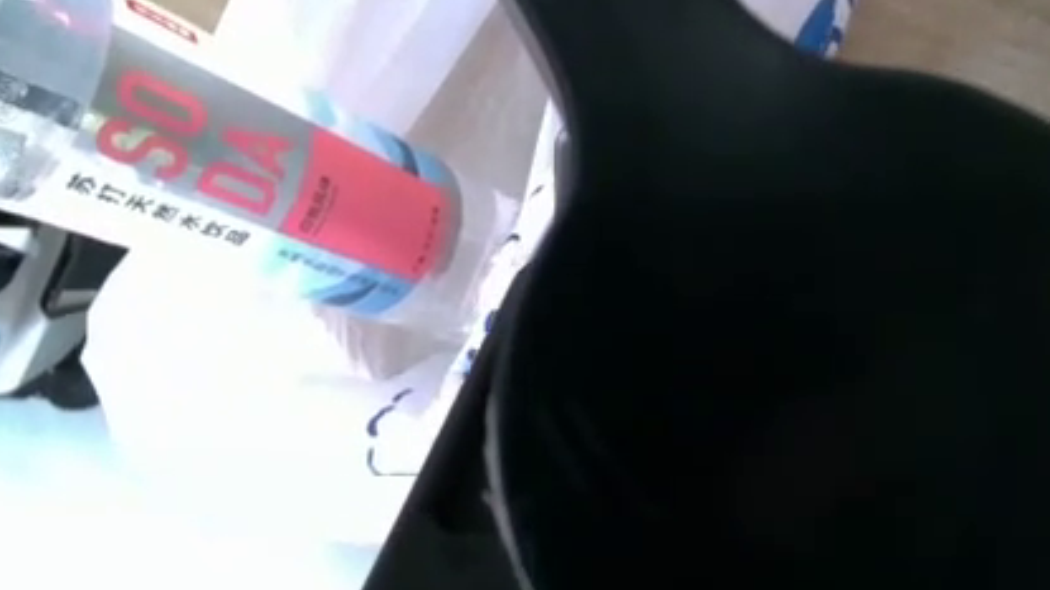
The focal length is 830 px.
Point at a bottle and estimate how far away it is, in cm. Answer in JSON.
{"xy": [61, 94], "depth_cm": 17.0}
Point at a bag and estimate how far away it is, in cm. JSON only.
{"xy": [254, 414], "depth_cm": 20.9}
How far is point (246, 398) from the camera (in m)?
0.21
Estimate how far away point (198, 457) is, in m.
0.22
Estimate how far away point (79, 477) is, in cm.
165.2
